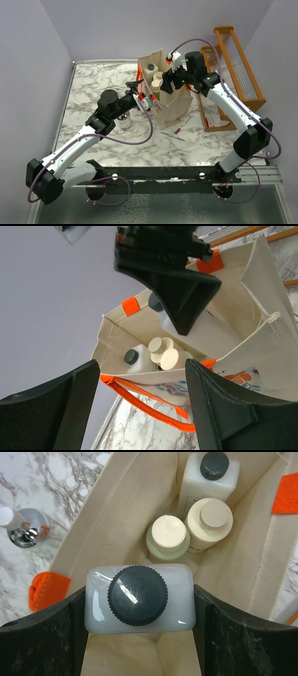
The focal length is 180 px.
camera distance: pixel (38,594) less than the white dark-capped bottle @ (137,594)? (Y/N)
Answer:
N
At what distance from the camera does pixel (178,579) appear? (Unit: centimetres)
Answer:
Roughly 12.1 centimeters
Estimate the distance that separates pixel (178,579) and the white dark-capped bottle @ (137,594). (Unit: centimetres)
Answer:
Roughly 3.2 centimeters
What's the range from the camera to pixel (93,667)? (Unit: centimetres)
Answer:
Roughly 21.1 centimeters
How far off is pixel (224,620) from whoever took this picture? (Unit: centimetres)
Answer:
Roughly 7.9 centimeters
